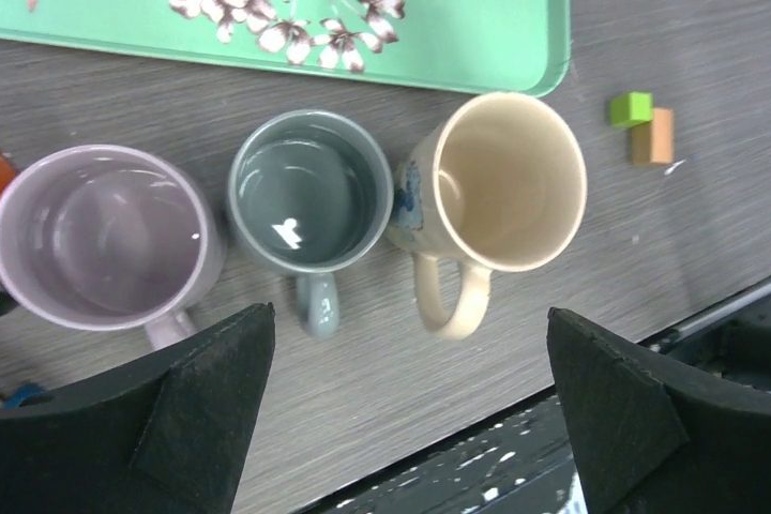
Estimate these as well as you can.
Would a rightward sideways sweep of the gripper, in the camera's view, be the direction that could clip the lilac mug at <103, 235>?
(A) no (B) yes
(A) no
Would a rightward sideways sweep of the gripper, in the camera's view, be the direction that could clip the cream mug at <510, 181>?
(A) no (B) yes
(B) yes
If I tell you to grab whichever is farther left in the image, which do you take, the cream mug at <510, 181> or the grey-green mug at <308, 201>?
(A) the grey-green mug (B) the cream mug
(A) the grey-green mug
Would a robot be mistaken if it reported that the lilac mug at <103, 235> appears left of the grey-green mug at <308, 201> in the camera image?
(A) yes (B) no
(B) no
